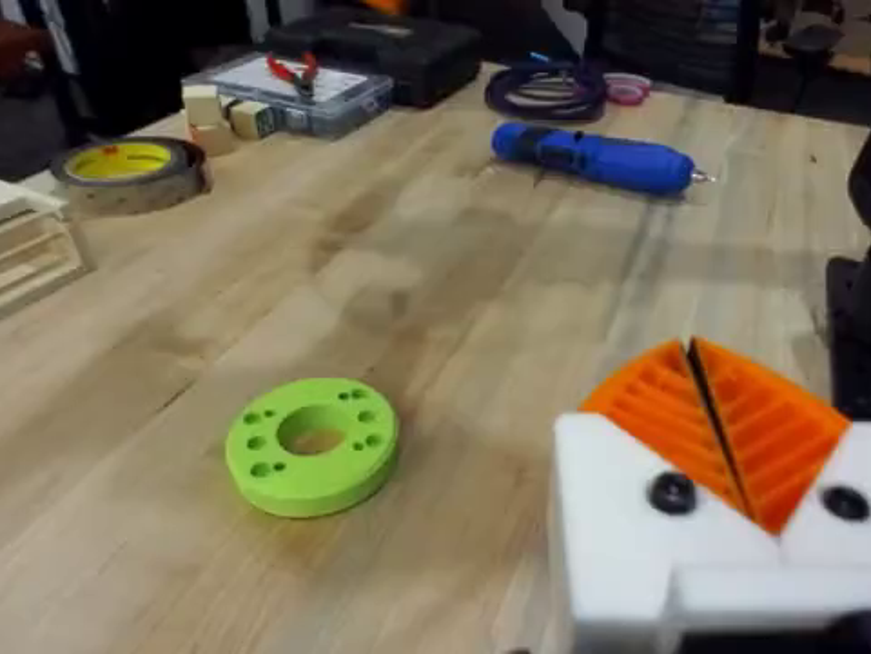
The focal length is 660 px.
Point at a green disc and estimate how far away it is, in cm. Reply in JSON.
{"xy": [313, 429], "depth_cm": 37.4}
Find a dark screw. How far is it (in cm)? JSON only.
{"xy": [672, 489], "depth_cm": 11.1}
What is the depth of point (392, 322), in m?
0.464
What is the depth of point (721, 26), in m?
1.437
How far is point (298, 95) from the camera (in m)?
0.702
